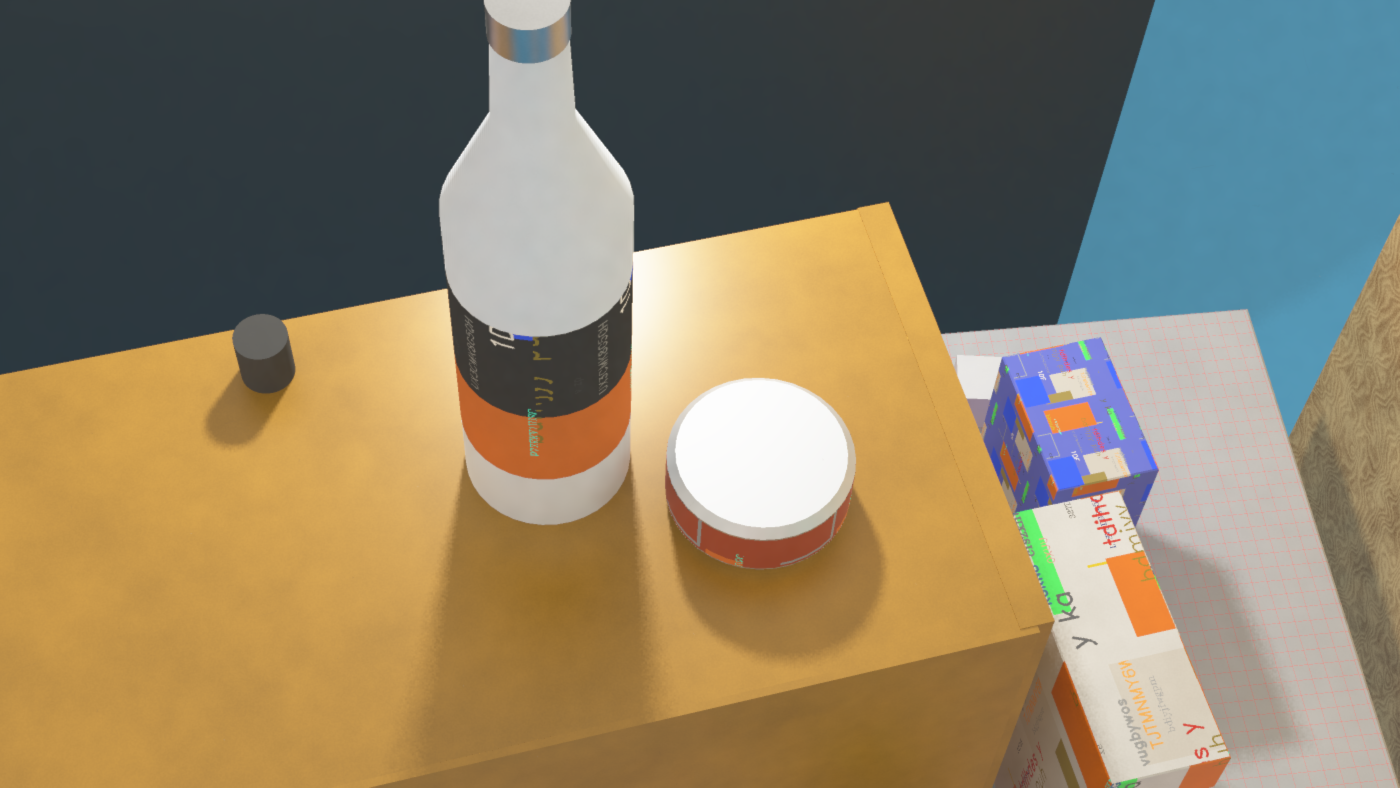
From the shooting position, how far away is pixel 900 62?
1.661 meters

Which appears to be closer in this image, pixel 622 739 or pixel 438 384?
pixel 622 739

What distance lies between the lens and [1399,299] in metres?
1.422

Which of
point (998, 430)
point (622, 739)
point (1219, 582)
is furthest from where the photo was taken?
point (1219, 582)

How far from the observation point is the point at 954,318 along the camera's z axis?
196.7 centimetres

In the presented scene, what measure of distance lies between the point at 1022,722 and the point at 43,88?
33.89 inches

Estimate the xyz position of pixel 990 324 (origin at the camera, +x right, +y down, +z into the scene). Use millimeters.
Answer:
(267, -64, 1983)

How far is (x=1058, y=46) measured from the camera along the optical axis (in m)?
1.668

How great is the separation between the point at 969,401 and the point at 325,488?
0.525 metres

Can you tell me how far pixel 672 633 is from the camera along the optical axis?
3.114ft

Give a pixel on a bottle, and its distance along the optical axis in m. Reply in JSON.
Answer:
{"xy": [539, 282], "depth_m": 0.821}

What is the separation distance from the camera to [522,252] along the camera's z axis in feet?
2.671

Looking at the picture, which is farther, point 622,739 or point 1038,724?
point 1038,724

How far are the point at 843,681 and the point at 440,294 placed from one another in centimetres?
27.6

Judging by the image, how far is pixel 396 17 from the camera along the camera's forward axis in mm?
1553

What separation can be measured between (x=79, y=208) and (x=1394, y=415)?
99.5 centimetres

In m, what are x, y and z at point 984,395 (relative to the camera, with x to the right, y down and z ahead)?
(0.182, 0.001, 1.377)

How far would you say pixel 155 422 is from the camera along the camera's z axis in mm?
999

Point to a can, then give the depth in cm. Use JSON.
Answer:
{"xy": [759, 473], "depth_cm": 95.5}
